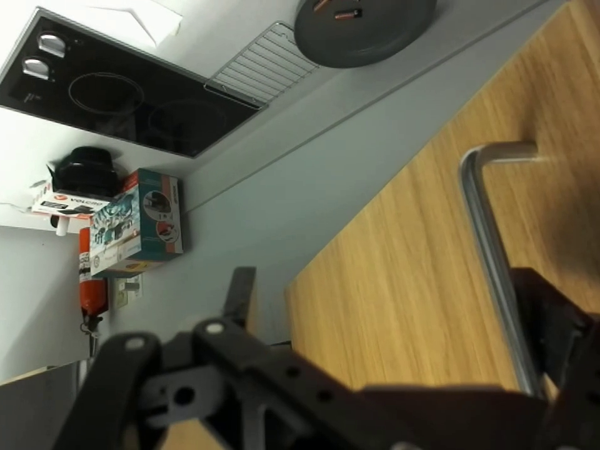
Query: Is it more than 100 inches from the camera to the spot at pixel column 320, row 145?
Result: no
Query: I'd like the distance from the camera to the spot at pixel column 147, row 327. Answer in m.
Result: 1.403 metres
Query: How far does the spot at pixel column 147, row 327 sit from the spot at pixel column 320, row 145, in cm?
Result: 80.7 centimetres
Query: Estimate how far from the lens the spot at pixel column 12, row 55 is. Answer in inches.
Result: 31.3 inches
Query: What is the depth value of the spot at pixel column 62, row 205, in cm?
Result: 127.2 centimetres
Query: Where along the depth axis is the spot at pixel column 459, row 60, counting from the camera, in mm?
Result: 836 millimetres
